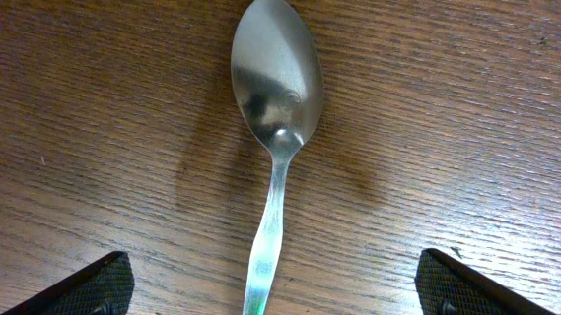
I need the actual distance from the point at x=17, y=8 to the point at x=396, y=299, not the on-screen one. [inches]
about 6.3 inches
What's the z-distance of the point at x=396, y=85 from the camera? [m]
about 0.096 metres
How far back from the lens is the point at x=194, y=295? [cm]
about 12.5 centimetres
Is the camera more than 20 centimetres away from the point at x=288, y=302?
no
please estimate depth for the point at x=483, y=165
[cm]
about 10.5 centimetres
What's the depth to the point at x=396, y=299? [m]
about 0.124 metres
